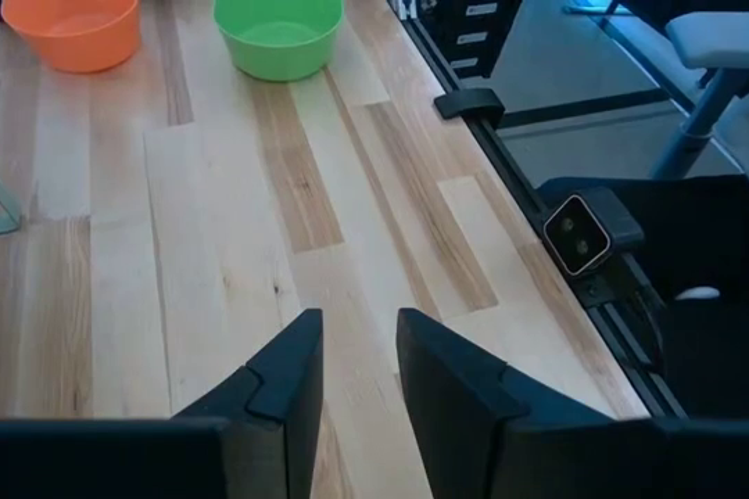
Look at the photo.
[request] Determine the left-right offset of the orange bowl at column 99, row 39 from the fingertips. In cm, please. Use signs: + is right.
[reply] -20.9
[request] Report the plain bright green round bowl at column 278, row 32's offset above or below the gripper's aim line in the gripper's own frame. In cm, please. Count up as positive.
[reply] 11.2
[request] Tool tip moves 24 cm along its heading. Still short of the plain bright green round bowl at column 278, row 32 afterwards? (yes/no)
[reply] yes
[request] Sideways distance, fingertips to the plain bright green round bowl at column 278, row 32, in cm? Use signs: + is right.
[reply] -5.6
[request] Along the tool's pointing axis, how far past the tip is the orange bowl at column 99, row 39, in cm?
[reply] 33.8
